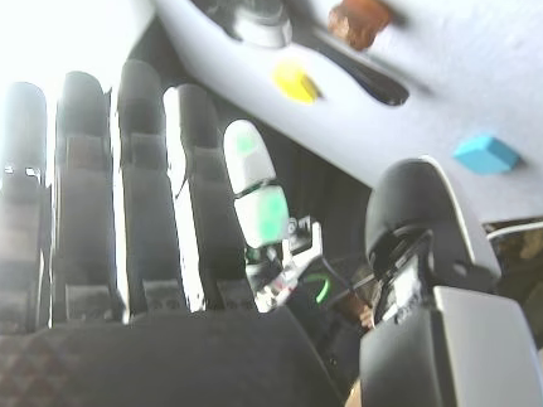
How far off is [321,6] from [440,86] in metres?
0.13

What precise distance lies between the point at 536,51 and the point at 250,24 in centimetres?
27.3

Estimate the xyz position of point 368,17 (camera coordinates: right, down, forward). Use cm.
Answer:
(7.5, -14.5, 34.1)

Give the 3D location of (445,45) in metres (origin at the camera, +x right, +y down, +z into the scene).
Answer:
(0.139, -0.125, 0.351)

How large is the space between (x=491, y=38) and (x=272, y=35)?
218 millimetres

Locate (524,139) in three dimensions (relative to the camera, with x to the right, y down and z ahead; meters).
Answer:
(0.232, -0.058, 0.396)

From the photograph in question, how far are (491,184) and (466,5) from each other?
26.8cm

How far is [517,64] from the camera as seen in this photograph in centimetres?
32.3

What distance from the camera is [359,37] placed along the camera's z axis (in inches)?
13.49

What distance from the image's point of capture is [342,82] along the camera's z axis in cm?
50.0

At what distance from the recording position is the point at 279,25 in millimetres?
436

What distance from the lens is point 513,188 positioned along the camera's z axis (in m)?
0.49

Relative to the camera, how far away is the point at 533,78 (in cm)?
32.5

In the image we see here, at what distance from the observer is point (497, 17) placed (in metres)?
0.29

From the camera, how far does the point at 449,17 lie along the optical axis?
12.71 inches

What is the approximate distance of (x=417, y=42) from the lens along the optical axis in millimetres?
366
